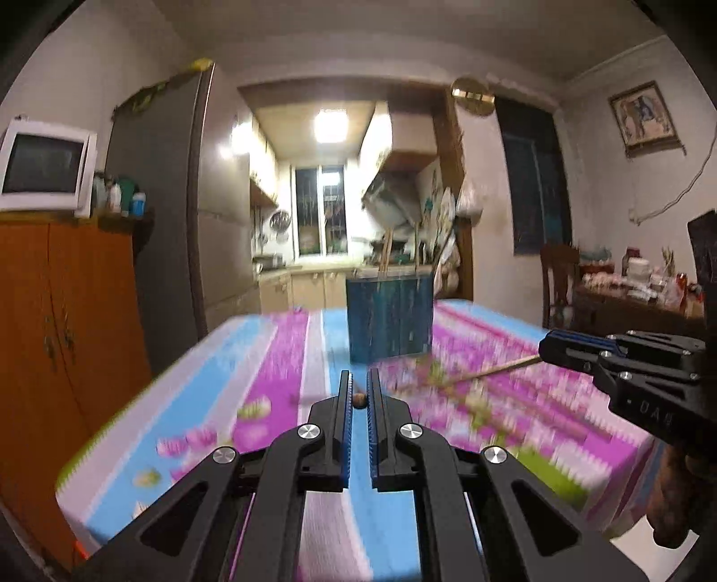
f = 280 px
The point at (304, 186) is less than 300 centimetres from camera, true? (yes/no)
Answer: no
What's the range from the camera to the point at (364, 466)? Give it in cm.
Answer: 21 centimetres
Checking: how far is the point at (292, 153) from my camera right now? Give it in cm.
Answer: 319 centimetres
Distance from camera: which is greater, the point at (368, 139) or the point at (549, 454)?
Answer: the point at (368, 139)
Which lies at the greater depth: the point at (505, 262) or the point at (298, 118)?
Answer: the point at (298, 118)
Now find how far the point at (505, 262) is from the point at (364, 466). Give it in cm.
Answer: 182 centimetres
